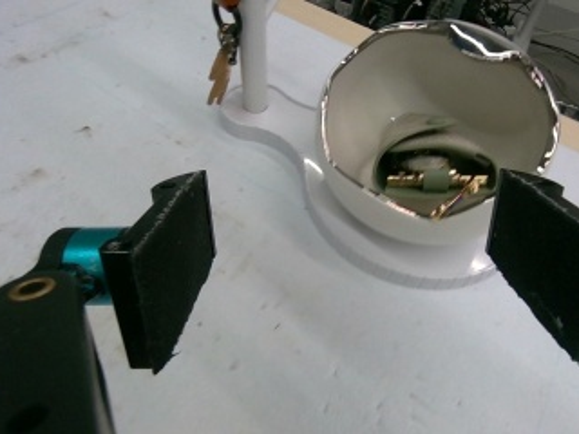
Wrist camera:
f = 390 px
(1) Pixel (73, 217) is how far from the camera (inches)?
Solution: Approximately 10.7 in
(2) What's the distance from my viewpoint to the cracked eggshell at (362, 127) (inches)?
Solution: Approximately 10.5 in
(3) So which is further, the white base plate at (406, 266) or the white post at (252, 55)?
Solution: The white post
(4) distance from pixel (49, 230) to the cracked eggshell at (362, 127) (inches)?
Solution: Approximately 8.5 in
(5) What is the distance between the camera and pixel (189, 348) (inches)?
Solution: Approximately 8.7 in
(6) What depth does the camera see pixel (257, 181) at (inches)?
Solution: Approximately 11.6 in
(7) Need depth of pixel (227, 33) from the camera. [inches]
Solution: Approximately 10.8 in
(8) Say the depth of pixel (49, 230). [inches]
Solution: Approximately 10.4 in
